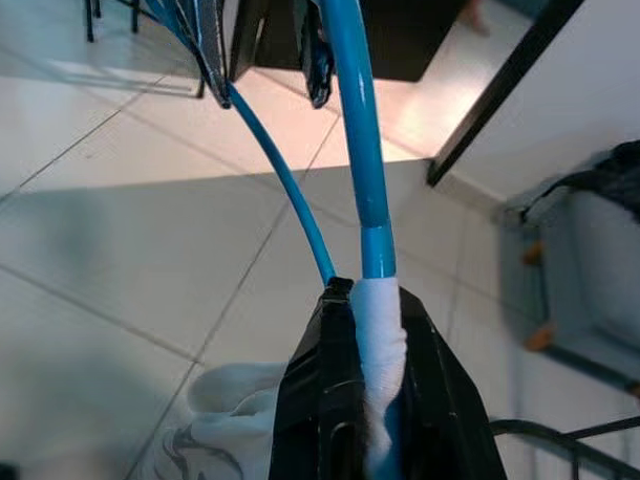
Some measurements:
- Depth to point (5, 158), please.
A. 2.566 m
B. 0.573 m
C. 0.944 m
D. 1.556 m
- C
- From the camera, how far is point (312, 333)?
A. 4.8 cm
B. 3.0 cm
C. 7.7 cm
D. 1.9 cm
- C
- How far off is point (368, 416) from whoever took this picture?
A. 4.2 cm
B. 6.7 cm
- B
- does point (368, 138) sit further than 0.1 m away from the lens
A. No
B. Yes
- A
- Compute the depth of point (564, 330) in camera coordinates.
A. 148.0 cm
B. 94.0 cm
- B
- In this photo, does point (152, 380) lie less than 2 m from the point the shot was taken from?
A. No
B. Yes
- B
